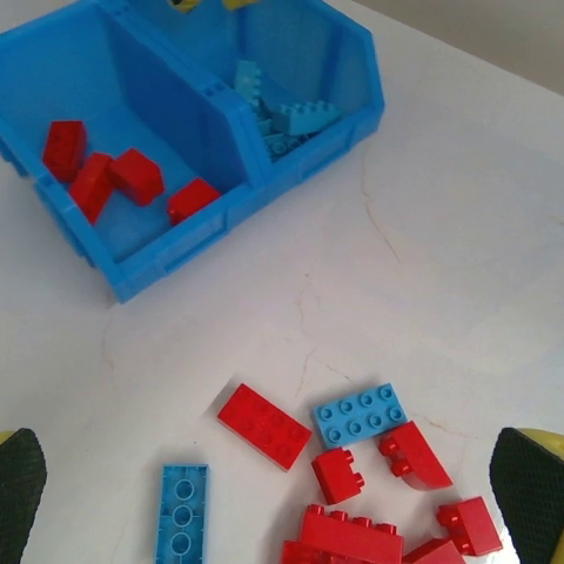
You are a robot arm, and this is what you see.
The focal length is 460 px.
In this shot, the vertical image direction of the upturned light blue brick at 183,512 with respect to the red brick at 266,424 is down.
In order to be centred horizontally, the upturned light blue brick at 183,512 would have to be shifted to the right.
